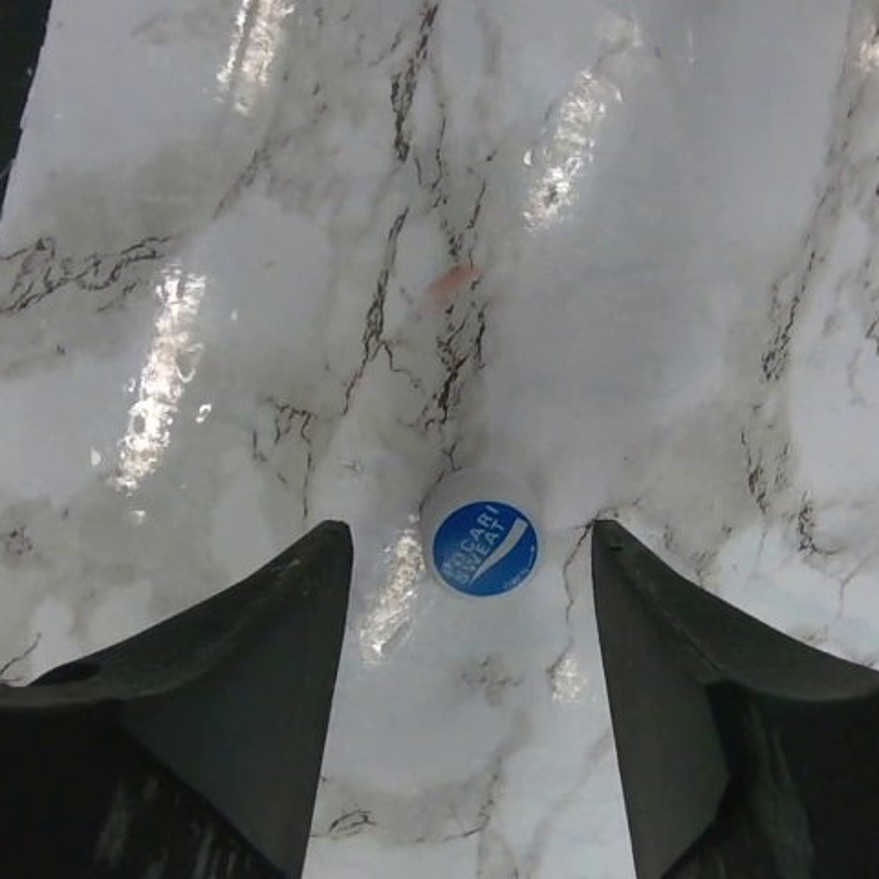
If the jaws kept going straight ahead, would they pass within 1.1 in of the blue-and-white cap at (484, 546)?
=> yes
How far must the end effector move forward until its tips are level with the blue-and-white cap at (484, 546) (inches)? Use a full sentence.
=> Moving straight along its axis, the tool tip reaches the level of the blue-and-white cap at (484, 546) after 0.3 in.
